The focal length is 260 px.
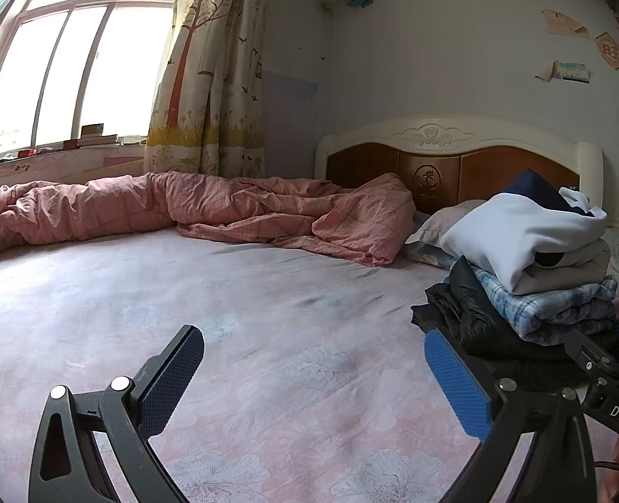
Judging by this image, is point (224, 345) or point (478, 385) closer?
point (478, 385)

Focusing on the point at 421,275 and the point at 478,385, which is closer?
the point at 478,385

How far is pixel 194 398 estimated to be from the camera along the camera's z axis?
0.653ft

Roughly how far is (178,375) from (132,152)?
125.7cm

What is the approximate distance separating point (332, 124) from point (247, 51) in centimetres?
72.8

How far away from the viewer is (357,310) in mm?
420

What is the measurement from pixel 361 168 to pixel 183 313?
1.236m

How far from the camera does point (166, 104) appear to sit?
35.18 inches

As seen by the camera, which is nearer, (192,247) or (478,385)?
(478,385)

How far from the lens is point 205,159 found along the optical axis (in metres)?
1.060

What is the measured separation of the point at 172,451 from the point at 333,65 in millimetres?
1952

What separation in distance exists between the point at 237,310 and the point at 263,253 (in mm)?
292

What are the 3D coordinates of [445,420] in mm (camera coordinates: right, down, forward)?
(127, 158, 183)

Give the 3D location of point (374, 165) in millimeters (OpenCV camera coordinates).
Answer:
(336, -450, 1287)

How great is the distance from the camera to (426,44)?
3.088ft

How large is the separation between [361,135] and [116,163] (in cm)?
126.2

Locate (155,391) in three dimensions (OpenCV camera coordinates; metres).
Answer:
(-0.050, 0.046, 0.065)

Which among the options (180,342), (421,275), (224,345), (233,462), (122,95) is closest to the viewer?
(180,342)

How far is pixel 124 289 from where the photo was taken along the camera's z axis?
38.4 centimetres

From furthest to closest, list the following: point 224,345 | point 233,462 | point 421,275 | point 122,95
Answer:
point 122,95
point 421,275
point 224,345
point 233,462

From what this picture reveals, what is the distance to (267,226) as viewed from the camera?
2.492ft

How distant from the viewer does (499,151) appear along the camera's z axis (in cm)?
78.3

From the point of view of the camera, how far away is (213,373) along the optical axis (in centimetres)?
23.8
